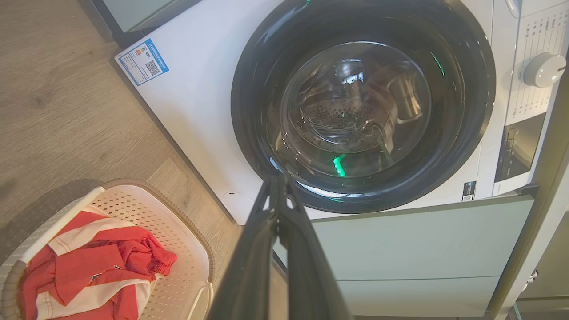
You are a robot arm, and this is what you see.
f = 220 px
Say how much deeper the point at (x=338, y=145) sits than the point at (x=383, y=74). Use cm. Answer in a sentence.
Relative to the camera, the point at (x=338, y=145) is deeper than the point at (x=383, y=74) by 11.5 centimetres.
